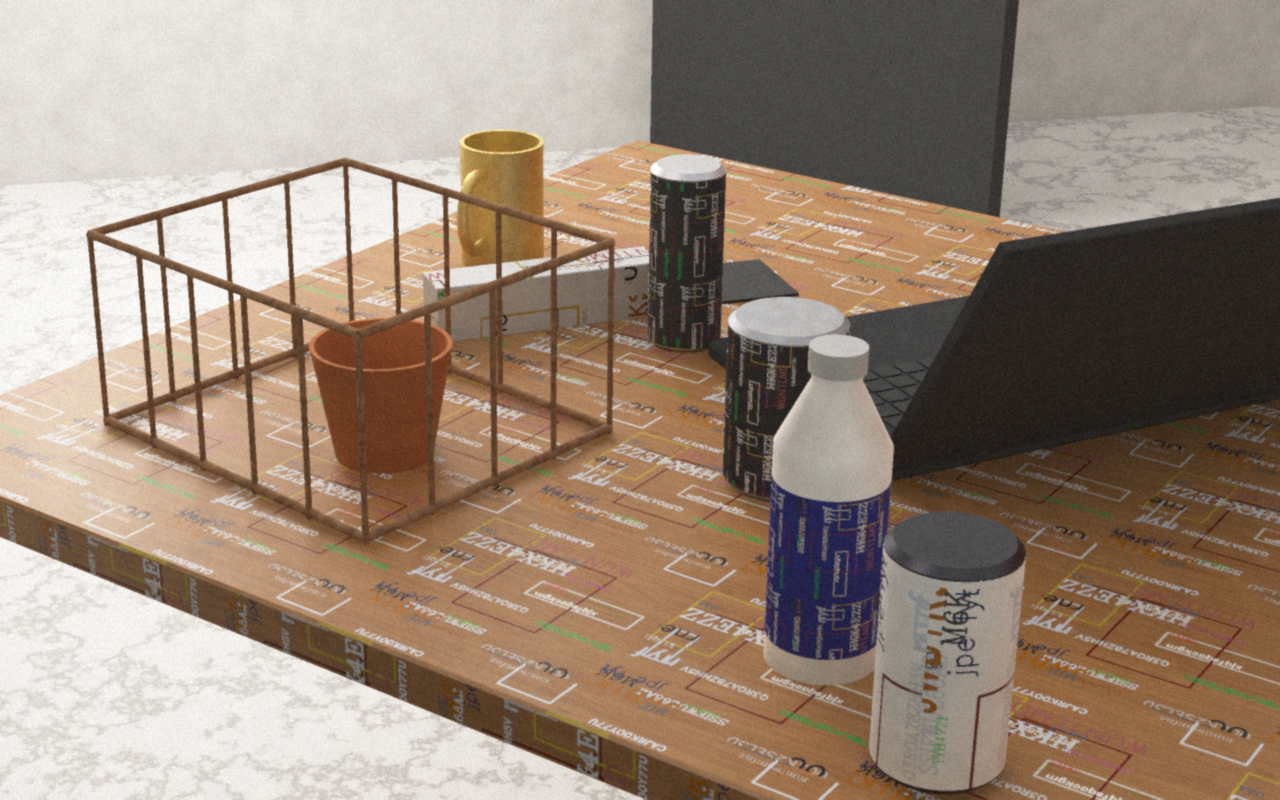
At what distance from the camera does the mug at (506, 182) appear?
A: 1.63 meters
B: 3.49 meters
A
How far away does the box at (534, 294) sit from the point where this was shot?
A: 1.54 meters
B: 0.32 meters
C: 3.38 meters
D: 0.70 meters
A
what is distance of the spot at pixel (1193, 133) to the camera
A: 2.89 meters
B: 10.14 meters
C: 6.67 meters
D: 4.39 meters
D
